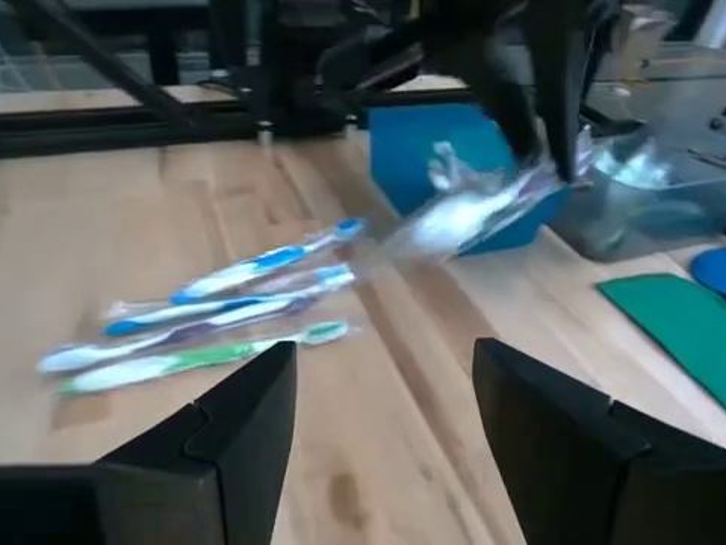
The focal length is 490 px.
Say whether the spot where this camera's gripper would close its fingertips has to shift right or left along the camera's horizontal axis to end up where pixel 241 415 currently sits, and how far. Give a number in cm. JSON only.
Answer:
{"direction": "left", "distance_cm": 2.4}

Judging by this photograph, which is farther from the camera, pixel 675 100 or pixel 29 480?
pixel 675 100

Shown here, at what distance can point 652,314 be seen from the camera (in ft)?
1.33

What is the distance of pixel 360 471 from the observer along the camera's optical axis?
27.7cm

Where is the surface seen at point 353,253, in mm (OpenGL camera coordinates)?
(-9, 17, -432)

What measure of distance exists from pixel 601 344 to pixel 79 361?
369 millimetres

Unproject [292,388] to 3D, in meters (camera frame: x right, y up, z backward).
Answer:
(-0.014, -0.023, -0.098)

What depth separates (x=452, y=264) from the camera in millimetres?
435

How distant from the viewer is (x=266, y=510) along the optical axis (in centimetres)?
8.0

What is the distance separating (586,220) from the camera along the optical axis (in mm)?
447

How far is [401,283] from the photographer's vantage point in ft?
1.34

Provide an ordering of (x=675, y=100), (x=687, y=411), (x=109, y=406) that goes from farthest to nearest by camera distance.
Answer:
1. (x=675, y=100)
2. (x=687, y=411)
3. (x=109, y=406)

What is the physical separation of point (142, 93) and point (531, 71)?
0.43 m

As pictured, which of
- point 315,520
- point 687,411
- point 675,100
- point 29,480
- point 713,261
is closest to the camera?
point 29,480

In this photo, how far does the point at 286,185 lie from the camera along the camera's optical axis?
20.11 inches

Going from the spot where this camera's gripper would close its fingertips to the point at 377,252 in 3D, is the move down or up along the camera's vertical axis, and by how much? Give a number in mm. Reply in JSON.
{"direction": "up", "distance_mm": 37}

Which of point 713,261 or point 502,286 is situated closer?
point 502,286

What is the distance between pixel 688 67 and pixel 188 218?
4.64 metres

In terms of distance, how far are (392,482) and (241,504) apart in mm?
226

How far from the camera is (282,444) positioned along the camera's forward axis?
88 millimetres

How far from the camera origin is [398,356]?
345 mm

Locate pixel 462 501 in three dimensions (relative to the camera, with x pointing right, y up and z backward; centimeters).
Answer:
(5.4, -12.6, -26.9)

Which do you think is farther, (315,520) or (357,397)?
(357,397)

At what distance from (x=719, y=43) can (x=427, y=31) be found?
5.62m

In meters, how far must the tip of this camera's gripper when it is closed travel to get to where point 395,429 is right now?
0.21

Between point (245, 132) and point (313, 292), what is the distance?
286 mm

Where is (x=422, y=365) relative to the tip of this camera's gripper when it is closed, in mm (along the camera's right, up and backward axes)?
(34, -46, -232)
